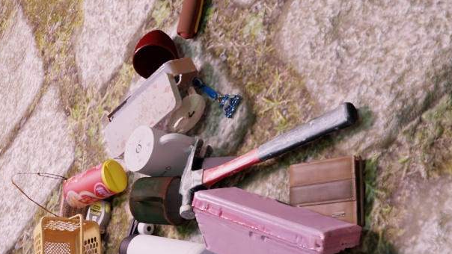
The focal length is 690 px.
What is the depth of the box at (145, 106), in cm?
128.2
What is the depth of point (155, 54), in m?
1.303
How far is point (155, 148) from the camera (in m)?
1.163
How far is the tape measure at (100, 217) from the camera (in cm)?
139.9
